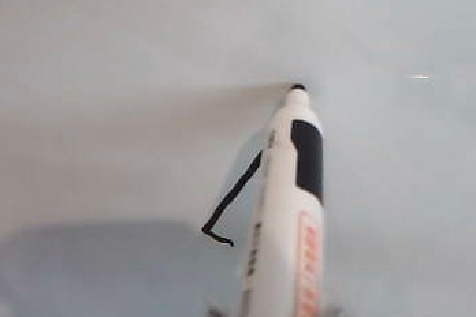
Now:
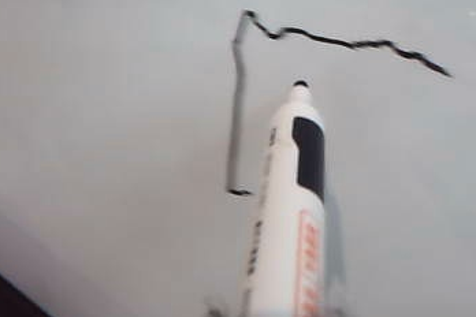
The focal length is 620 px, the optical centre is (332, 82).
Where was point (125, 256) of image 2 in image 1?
[11, 224]
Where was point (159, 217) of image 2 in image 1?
[81, 206]
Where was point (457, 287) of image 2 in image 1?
out of view
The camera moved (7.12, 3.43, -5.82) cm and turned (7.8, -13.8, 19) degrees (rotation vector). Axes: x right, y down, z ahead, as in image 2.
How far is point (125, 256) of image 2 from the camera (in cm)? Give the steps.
In image 1: (11, 224)
Lens distortion: small
Corrected for the turn = (11, 224) rotated by (-7.8, 13.8, -19) degrees = (242, 371)
Disparity in x = 242 - 125 = 117 px
Pixels from centre = 242 - 332 = -90 px
Depth = (focal length × move right - pixels from centre × move ahead) / disparity = (620 × 7.12 - (-90) × (-5.82)) / 117 = (4414.4 - 523.8) / 117 = 3890.6 / 117 = 33.3 cm
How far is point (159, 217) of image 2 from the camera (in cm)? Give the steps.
In image 1: (81, 206)
Lens distortion: small
Corrected for the turn = (81, 206) rotated by (-7.8, 13.8, -19) degrees = (299, 337)
Disparity in x = 299 - 159 = 140 px
Pixels from centre = 299 - 332 = -33 px
Depth = (focal length × move right - pixels from centre × move ahead) / disparity = (620 × 7.12 - (-33) × (-5.82)) / 140 = (4414.4 - 192.06) / 140 = 4222.34 / 140 = 30.2 cm
